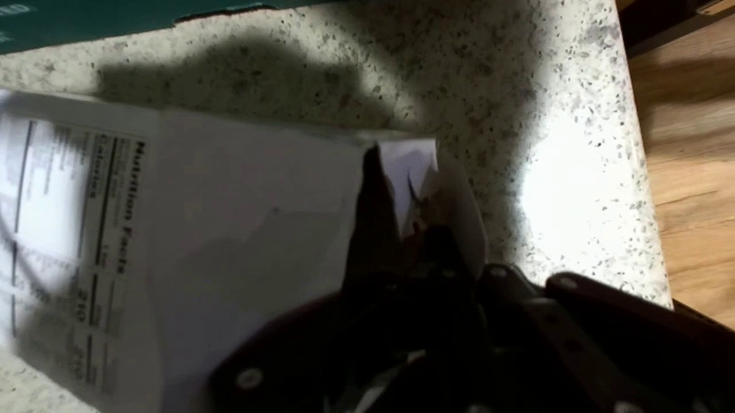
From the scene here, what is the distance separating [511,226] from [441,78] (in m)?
0.101

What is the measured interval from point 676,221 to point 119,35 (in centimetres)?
124.8

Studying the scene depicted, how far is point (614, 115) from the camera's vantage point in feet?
0.832

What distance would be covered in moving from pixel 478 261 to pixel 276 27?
7.79 inches

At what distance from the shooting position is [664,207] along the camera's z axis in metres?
1.072

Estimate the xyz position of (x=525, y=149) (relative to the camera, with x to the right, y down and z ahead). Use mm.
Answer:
(95, -35, 258)

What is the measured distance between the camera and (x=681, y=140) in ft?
3.456

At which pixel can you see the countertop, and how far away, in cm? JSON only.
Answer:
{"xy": [575, 104], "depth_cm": 25.4}

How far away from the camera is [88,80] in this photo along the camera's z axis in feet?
0.882

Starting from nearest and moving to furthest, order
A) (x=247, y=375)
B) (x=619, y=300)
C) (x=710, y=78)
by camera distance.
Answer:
1. (x=247, y=375)
2. (x=619, y=300)
3. (x=710, y=78)

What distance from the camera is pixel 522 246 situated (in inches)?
10.44

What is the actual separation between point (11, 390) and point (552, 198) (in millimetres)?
392

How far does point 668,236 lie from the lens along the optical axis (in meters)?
1.079

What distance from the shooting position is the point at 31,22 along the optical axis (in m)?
0.222

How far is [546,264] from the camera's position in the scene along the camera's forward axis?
0.871 ft

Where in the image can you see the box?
(189, 246)

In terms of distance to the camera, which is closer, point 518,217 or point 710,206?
point 518,217

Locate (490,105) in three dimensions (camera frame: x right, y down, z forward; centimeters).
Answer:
(7.3, -6.2, 25.7)

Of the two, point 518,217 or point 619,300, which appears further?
point 518,217
